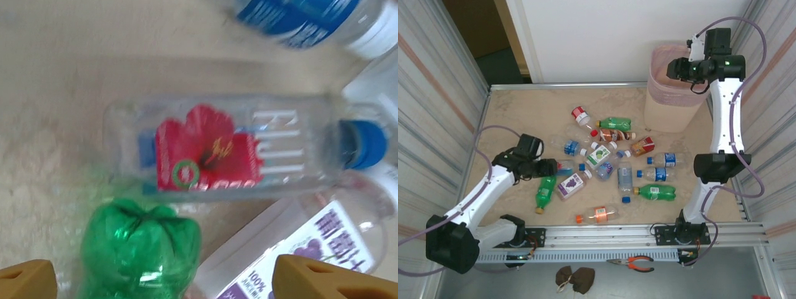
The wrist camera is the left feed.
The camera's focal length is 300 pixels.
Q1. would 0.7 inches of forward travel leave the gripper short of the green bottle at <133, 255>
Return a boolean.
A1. True

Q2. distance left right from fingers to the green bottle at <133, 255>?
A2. 0.5 inches to the left.

